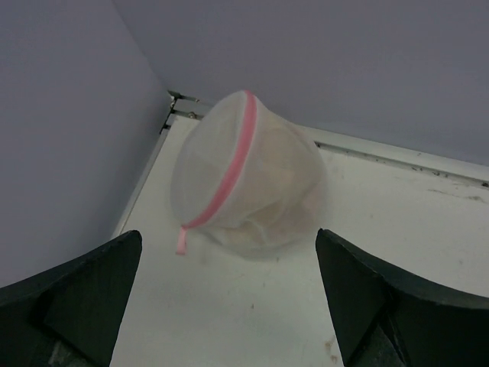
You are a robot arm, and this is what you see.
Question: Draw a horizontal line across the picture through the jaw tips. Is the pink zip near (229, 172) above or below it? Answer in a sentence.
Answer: In the picture, the pink zip near (229, 172) is above the jaw tips.

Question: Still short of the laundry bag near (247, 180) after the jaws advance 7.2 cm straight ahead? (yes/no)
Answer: Yes.

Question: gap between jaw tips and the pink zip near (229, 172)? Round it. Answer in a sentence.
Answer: The pink zip near (229, 172) is located 12 cm from the end effector's fingertips.

